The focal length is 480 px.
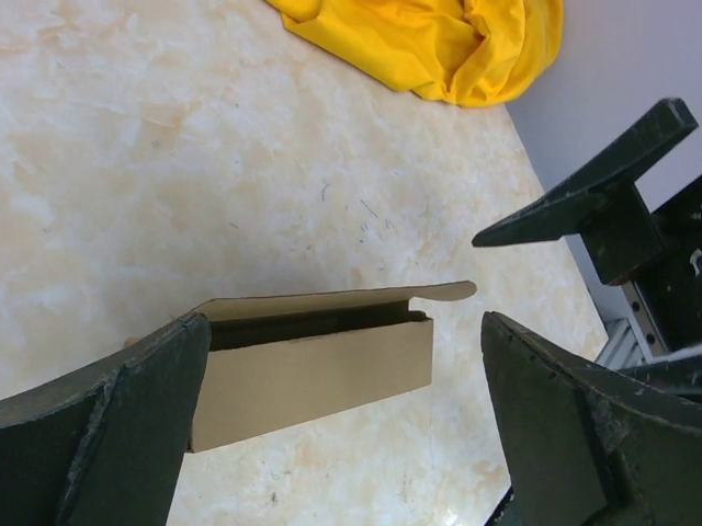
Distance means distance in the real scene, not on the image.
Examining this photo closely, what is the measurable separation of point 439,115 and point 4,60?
0.455 metres

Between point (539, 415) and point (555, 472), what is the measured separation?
0.012m

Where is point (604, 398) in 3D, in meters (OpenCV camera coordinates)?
(0.043, 0.023, 0.081)

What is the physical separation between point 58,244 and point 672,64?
2.475 ft

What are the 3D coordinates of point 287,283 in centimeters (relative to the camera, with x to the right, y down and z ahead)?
(-5.3, 1.7, 39.3)

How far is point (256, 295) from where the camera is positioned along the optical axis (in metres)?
0.371

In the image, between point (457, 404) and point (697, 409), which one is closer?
point (697, 409)

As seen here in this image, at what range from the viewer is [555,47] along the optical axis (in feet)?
2.320

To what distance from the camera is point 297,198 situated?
422 mm

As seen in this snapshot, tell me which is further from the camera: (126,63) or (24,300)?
(126,63)

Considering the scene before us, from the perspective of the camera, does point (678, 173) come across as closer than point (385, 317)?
No

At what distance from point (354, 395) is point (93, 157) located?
0.776 feet

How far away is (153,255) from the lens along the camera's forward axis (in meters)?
0.328

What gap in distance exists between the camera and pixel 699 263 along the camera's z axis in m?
0.252

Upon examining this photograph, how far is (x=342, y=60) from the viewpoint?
510 mm

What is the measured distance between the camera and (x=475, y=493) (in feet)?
1.542

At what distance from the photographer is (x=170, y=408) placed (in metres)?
0.116

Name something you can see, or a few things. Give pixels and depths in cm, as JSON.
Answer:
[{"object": "carton", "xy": [320, 374], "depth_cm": 27.0}]
